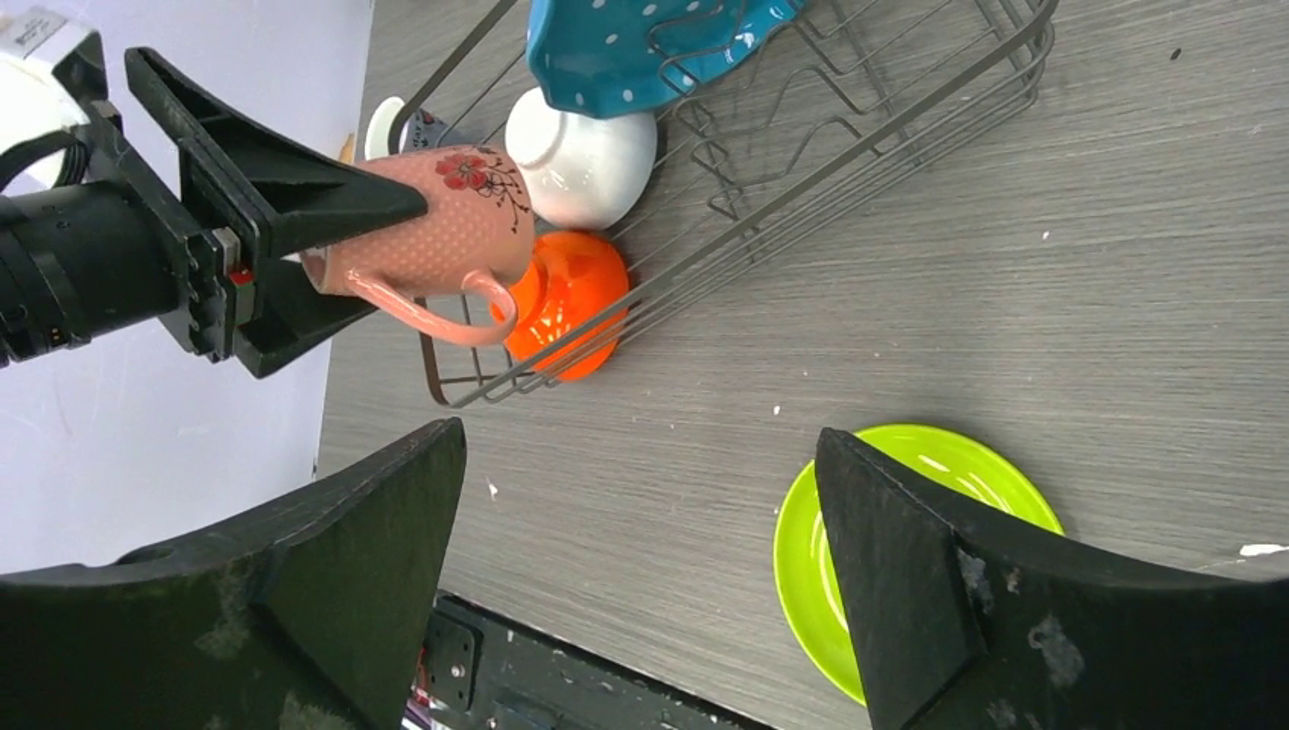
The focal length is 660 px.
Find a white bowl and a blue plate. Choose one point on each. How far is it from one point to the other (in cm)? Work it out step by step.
White bowl: at (584, 158), depth ≈ 43.8 cm
Blue plate: at (623, 53), depth ≈ 39.4 cm
Gap in the image plane ≈ 5.7 cm
Depth gap = 43.8 − 39.4 = 4.4 cm
Total distance = √(gap in the image plane² + depth gap²) = √(5.7² + 4.4²) = 7.2 cm
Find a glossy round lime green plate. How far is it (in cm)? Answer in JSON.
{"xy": [937, 452], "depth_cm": 33.6}
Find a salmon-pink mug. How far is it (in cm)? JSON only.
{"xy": [453, 251], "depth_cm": 32.5}
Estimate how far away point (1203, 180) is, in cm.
29.3
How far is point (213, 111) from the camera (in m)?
0.264
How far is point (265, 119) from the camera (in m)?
0.786
